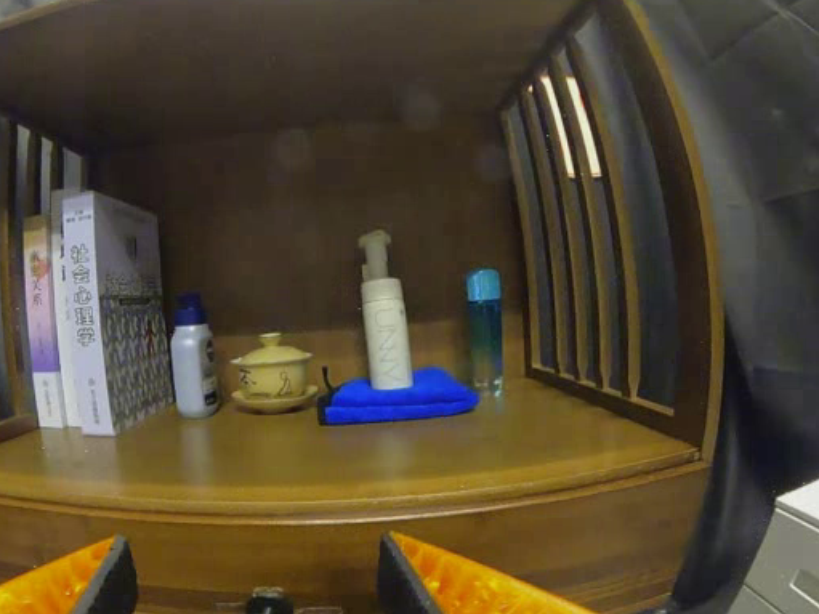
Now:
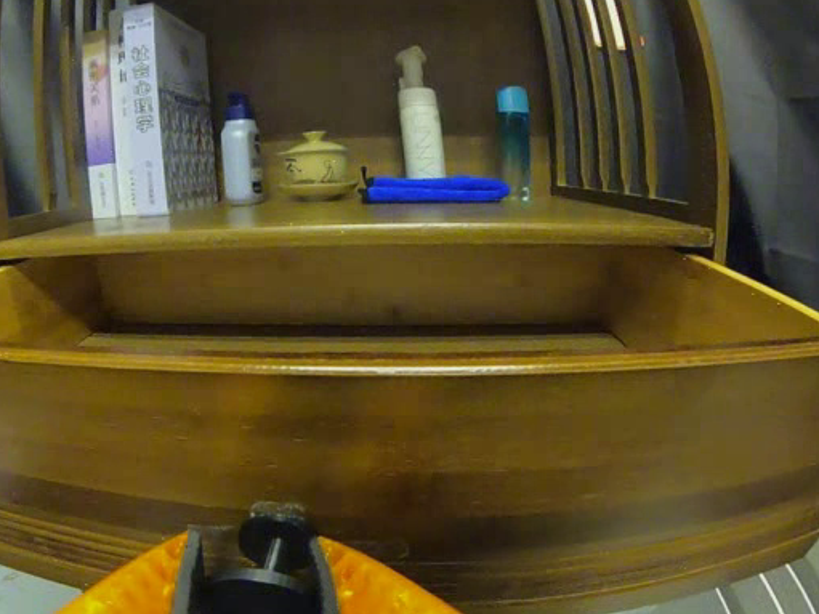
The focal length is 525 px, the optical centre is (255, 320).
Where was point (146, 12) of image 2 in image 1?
[86, 201]
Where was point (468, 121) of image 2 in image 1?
[436, 303]
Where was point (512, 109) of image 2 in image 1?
[482, 297]
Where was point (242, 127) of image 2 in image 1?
[194, 334]
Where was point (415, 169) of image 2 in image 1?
[379, 372]
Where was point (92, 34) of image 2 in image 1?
[33, 219]
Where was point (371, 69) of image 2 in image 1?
[334, 247]
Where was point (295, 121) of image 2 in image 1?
[252, 316]
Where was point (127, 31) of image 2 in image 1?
[66, 223]
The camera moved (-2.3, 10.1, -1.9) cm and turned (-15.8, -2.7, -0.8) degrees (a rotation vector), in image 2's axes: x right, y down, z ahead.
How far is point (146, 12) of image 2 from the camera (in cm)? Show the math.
Same point in image 1: (86, 201)
Lens distortion: too large to triangulate
Estimated depth ≈ 42.0 cm
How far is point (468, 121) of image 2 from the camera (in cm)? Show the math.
Same point in image 1: (436, 303)
Lens distortion: too large to triangulate
Estimated depth ≈ 56.9 cm
